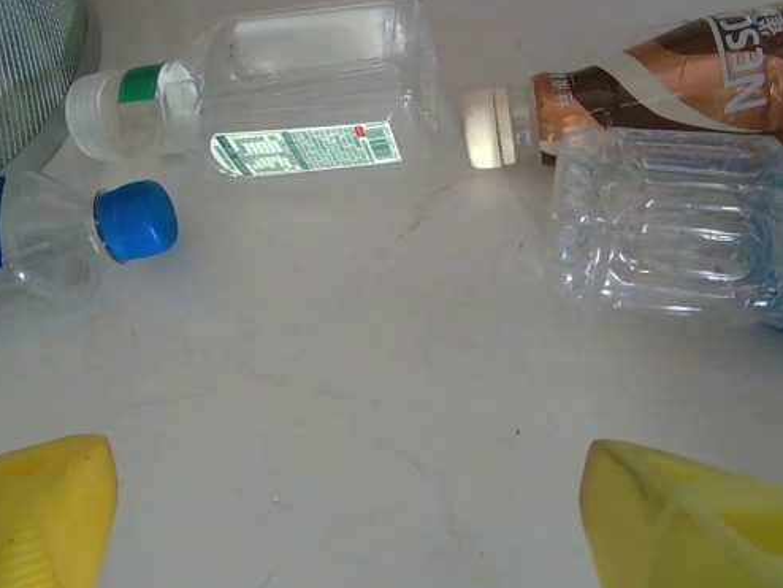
When the gripper slides sideways to push the brown bottle located at (767, 68), which side of the gripper leads, left or right, from the camera's view? -> Right
If the robot turns its camera a little to the left, does the brown bottle located at (767, 68) move toward the middle of the view? -> No
